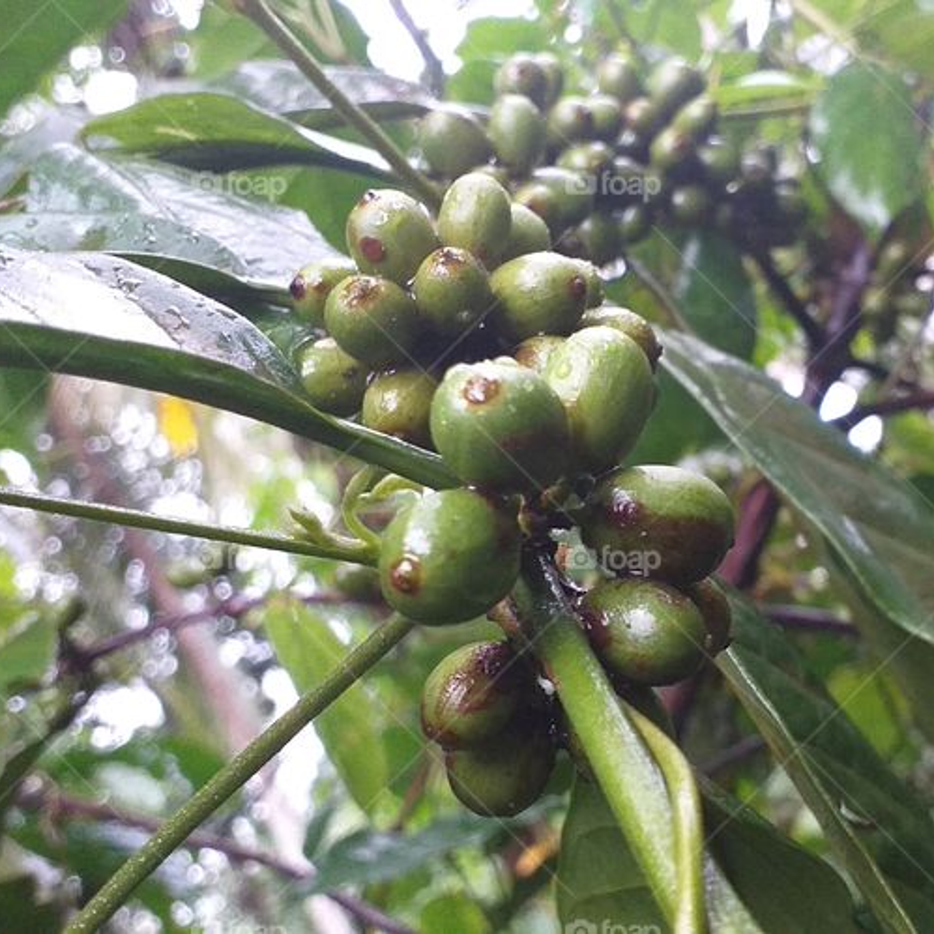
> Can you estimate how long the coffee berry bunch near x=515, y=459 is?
Approx. 6 centimetres.
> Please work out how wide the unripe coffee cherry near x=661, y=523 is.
Approx. 1 centimetre.
